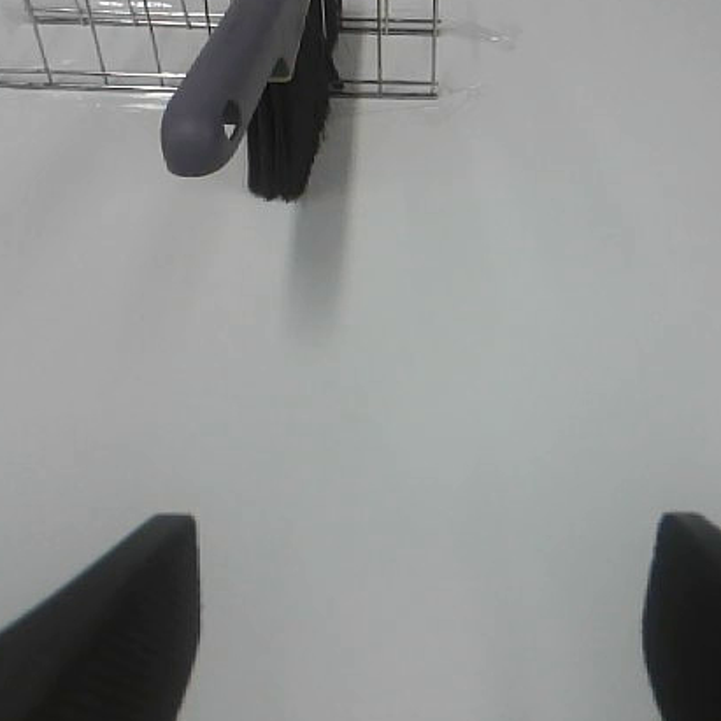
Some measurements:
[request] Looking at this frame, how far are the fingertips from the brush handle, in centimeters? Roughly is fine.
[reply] 33
